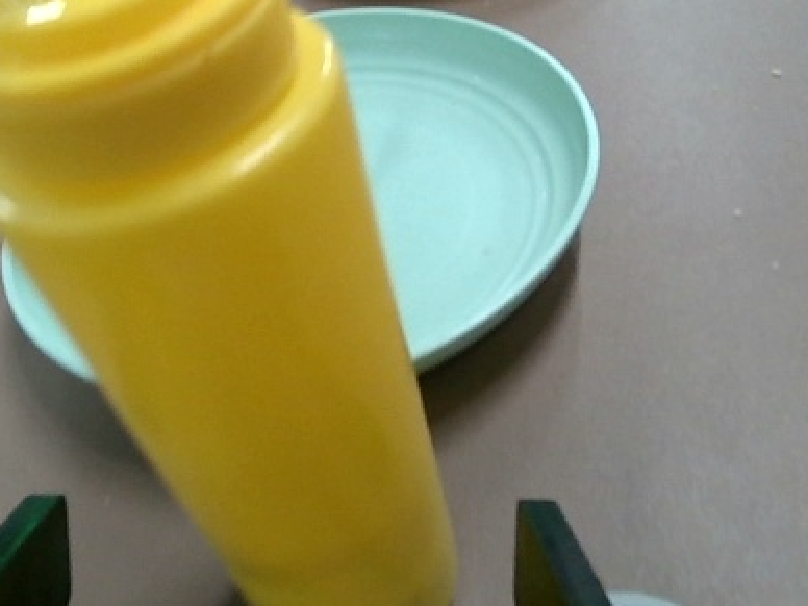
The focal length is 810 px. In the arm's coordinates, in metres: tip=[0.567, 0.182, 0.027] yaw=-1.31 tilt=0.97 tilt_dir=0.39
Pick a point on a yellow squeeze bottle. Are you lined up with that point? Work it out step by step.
Yellow squeeze bottle: at (205, 265)
Where the gripper would land if lowered straight down: (300, 519)
Gap right in the picture ≈ 0.013 m (measured in the arm's xy plane; from this camera angle, the point appears left of the landing spot)
Gap up in the picture ≈ -0.020 m (measured in the arm's xy plane; from this camera angle, the point appears above the landing spot)
Picture right, in the arm's axes = (cos(yaw), sin(yaw)) = (cos(-1.31), sin(-1.31)) = (0.258, -0.966)
Picture up, in the arm's axes = (-sin(yaw), cos(yaw)) = (0.966, 0.258)
Move = gap right · picture right + gap up · picture up = 0.013 · (0.258, -0.966) + (-0.020) · (0.966, 0.258) = (-0.016, -0.018) m
New position = tip + move = (0.567, 0.182) + (-0.016, -0.018) = (0.551, 0.164) m
Length of the move = √((-0.016)² + (-0.018)²) = 0.024 m
Lined up (within 0.02 m)? 0.024 ≥ 0.02, so no
